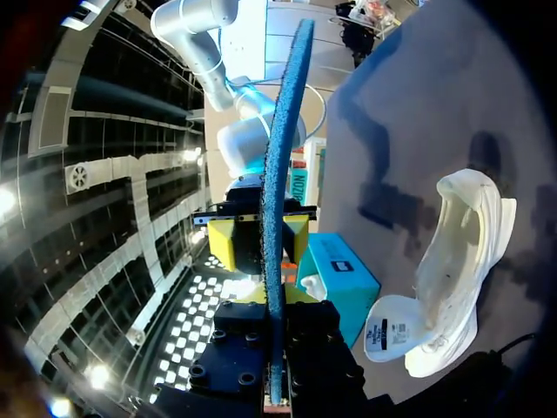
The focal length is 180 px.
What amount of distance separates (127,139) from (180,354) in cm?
582.5

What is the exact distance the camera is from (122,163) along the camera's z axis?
320.0cm

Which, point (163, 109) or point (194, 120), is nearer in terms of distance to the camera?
point (163, 109)

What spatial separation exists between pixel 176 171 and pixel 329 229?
6.221 m

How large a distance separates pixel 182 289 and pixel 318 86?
6895 mm

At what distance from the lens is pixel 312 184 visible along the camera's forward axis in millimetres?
1732

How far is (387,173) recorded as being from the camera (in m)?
0.375

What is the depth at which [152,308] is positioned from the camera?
3.912 m

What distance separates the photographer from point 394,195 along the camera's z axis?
34.8 centimetres

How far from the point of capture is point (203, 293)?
566.3 cm

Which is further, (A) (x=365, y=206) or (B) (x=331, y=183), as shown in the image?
(B) (x=331, y=183)

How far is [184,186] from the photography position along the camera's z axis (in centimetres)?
620.0

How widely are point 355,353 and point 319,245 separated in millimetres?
384

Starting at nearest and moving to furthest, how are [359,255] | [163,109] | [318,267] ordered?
[318,267], [359,255], [163,109]

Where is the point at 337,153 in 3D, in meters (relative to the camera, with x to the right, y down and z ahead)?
(0.260, -0.258, 0.741)

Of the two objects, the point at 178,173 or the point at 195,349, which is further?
the point at 178,173

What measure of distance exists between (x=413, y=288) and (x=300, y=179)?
1.523 meters

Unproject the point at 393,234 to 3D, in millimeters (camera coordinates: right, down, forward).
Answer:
(255, 47, 344)

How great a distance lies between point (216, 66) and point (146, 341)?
5.938m

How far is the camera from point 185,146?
5878 millimetres

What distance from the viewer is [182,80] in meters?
4.504

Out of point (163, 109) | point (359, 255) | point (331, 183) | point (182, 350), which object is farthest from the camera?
point (163, 109)

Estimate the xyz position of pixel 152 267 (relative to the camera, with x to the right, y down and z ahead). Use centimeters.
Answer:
(-361.8, 158.3, 430.5)
